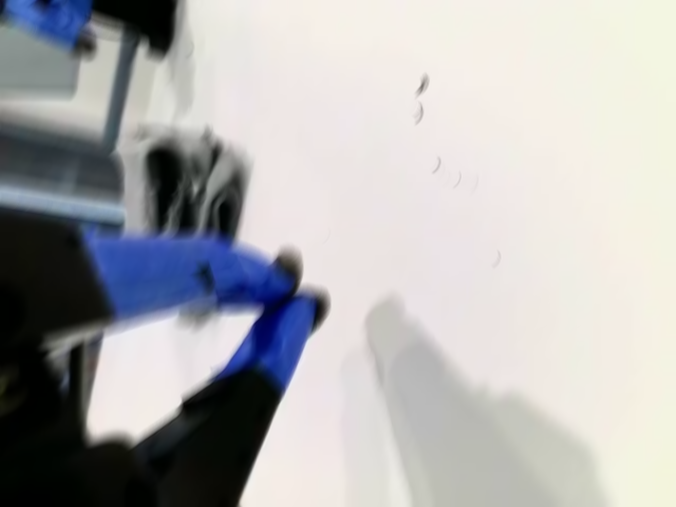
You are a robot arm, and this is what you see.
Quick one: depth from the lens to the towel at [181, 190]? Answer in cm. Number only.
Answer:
32.1
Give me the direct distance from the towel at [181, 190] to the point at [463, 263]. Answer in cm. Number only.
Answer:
24.1
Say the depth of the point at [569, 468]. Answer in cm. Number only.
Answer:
9.8
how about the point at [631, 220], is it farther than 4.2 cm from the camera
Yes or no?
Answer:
yes
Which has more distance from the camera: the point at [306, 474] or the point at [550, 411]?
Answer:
point at [306, 474]
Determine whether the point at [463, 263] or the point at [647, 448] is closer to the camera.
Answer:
point at [647, 448]
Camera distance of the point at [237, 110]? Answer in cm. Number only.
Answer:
32.3
